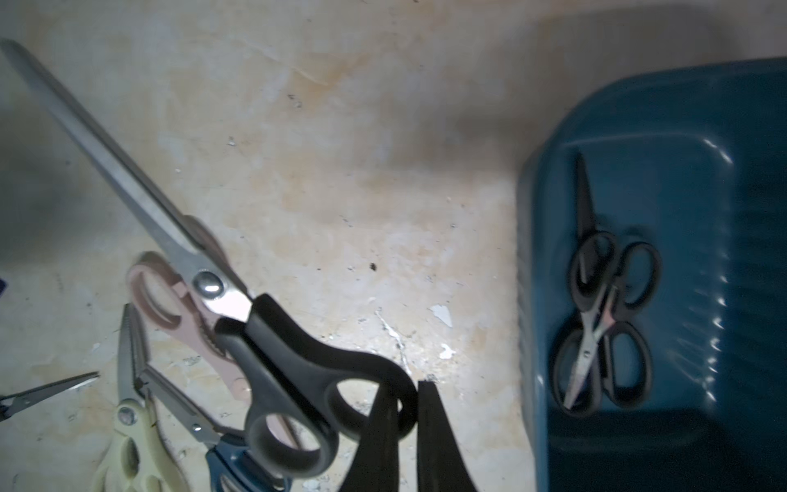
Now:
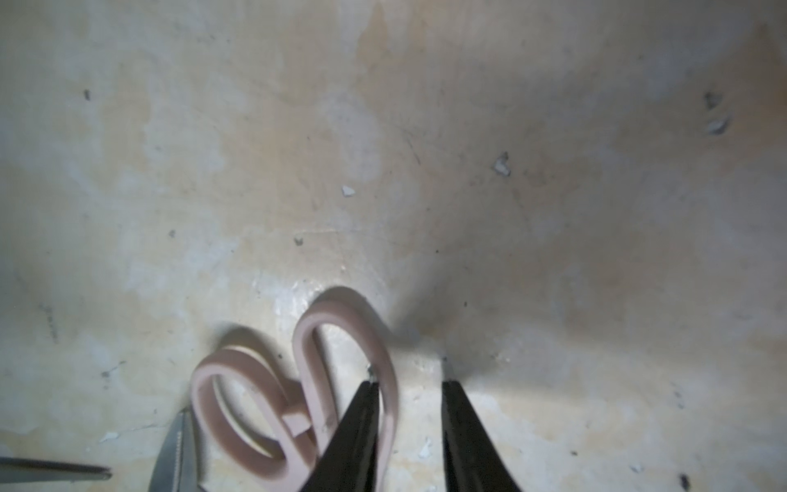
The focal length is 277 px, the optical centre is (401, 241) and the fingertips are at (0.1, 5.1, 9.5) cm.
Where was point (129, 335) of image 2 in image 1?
[98, 276]
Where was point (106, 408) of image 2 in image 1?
[92, 327]
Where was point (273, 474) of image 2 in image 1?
[175, 327]
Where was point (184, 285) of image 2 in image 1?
[120, 238]
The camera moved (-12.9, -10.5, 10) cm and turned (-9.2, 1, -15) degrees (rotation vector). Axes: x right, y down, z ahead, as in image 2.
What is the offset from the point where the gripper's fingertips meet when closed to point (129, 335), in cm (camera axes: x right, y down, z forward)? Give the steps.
In image 1: (98, 276)
Lens distortion: small
With the camera's turn undone = (98, 276) rotated by (9.2, -1, 15) degrees = (89, 149)
Parallax in y = 149 − 335 = -186 px
Pixels from centre = 149 − 241 = -92 px
Depth = (focal length × move down − pixels from centre × move ahead) ÷ parallax = (277 × (-10.5) − (-92) × 10) ÷ (-186) = (-2908.5 − (-920)) ÷ (-186) = -1988.5 ÷ (-186) = 10.7 cm
Right of the camera ≈ -10.6 cm
Down from the camera ≈ 3.4 cm
From the fingertips = (right, down, depth) − fingertips = (-10.6, 3.4, 10.7) − (0.1, 5.1, 9.5) = (-10.7, -1.7, 1.2) cm
Between the fingers? no
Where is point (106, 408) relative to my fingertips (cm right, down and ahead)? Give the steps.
In image 1: (92, 327)
Lens distortion: small
With the camera's turn undone = (92, 327) rotated by (9.2, -1, 15) degrees = (79, 199)
Parallax in y = 199 − 408 = -209 px
Pixels from centre = 199 − 241 = -42 px
Depth = (focal length × move down − pixels from centre × move ahead) ÷ parallax = (277 × (-10.5) − (-42) × 10) ÷ (-209) = (-2908.5 − (-420)) ÷ (-209) = -2488.5 ÷ (-209) = 11.9 cm
Right of the camera ≈ -12.8 cm
Down from the camera ≈ 6.8 cm
From the fingertips = (right, down, depth) − fingertips = (-12.8, 6.8, 11.9) − (0.1, 5.1, 9.5) = (-12.9, 1.7, 2.4) cm
Between the fingers? no
